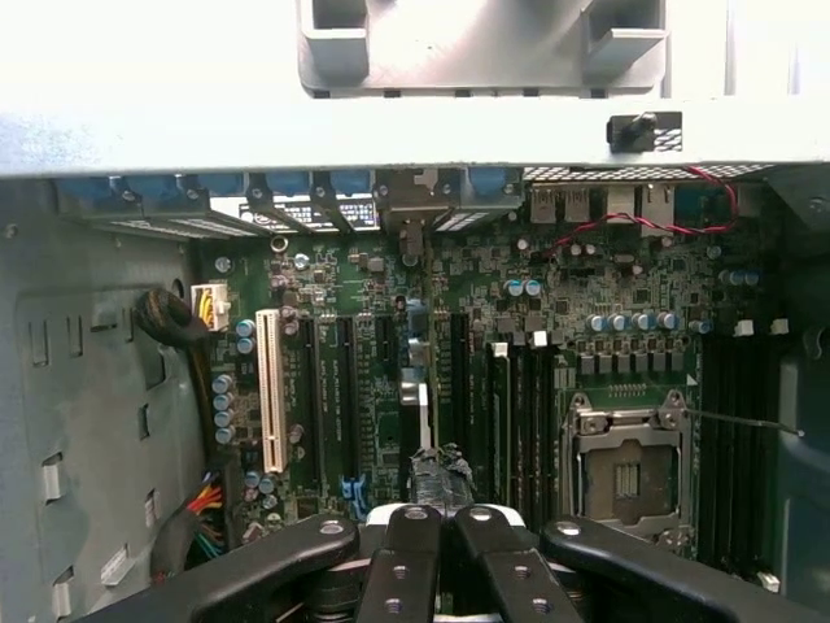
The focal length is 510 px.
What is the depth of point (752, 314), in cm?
28.6
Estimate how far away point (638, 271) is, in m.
0.271
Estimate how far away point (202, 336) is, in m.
0.229
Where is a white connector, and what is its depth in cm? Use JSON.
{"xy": [212, 305], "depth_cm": 25.0}
